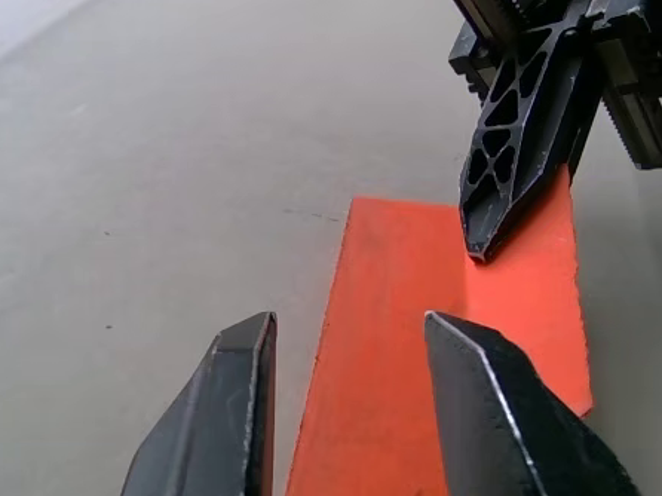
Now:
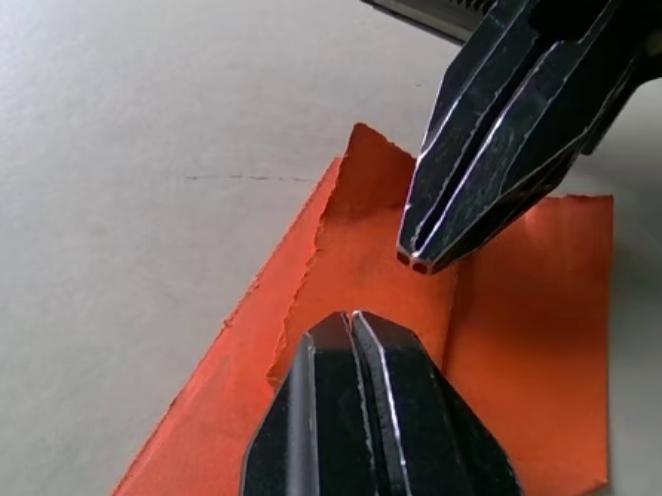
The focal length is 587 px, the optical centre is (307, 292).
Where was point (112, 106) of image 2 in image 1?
[225, 134]
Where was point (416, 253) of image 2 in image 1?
moved
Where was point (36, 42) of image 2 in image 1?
[164, 60]
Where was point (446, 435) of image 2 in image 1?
on the gripper
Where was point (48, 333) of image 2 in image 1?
[189, 310]
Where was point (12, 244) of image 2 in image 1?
[161, 240]
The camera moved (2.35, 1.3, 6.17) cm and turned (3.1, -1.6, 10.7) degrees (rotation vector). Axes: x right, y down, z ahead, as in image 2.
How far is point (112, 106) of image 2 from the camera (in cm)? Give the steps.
In image 1: (225, 134)
Lens distortion: small
With the camera's turn undone = (225, 134) rotated by (-3.1, 1.6, -10.7) degrees = (218, 184)
Shift in x = 218 - 112 = 106 px
Pixels from centre = 218 - 307 = -89 px
Depth = (focal length × move right - pixels from centre × move ahead) / shift = (587 × 2.35 - (-89) × 6.17) / 106 = (1379.45 - (-549.13)) / 106 = 1928.58 / 106 = 18.2 cm
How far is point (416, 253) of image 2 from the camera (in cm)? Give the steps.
In image 1: it moved, so can't triangulate
Depth ≈ 11.7 cm
